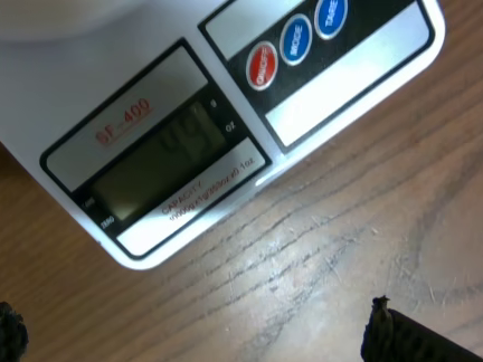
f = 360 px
my fingertips and the white rounded-rectangular digital scale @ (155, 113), less than 7 inches apart?
Yes.
Estimate the distance between the fingertips and the display @ (176, 152).
Roughly 2.6 inches.
